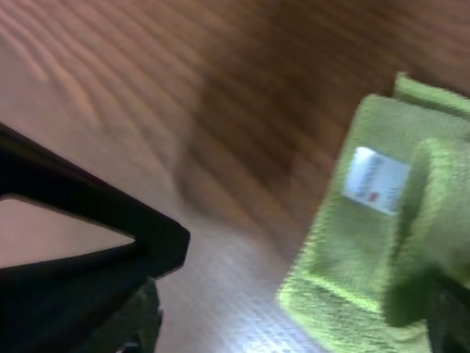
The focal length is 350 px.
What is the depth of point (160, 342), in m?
0.187
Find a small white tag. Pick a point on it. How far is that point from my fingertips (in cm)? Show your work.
Where the fingertips would meet: at (286, 304), depth ≈ 9.5 cm
Small white tag: at (379, 175), depth ≈ 13.6 cm
Forward = object depth - fingertip depth = 13.6 - 9.5 = 4.1 cm
Right of the fingertips ≈ 3.6 cm
Down from the fingertips ≈ -3.5 cm
Distance = √(forward² + right² + down²) = √(4.1² + 3.6² + (-3.5)²) = 6.5 cm
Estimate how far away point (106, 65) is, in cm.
21.7
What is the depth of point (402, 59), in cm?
15.2
